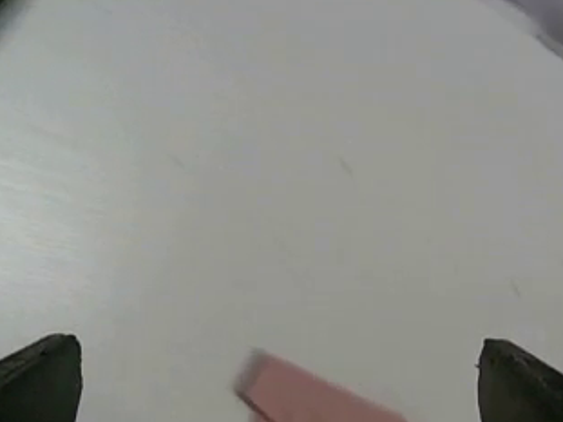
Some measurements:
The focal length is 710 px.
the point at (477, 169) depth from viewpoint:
567 millimetres
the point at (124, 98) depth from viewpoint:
384 millimetres
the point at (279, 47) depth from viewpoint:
452 millimetres
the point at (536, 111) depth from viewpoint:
627 millimetres
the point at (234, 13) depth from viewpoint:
434 millimetres
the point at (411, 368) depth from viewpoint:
502 millimetres
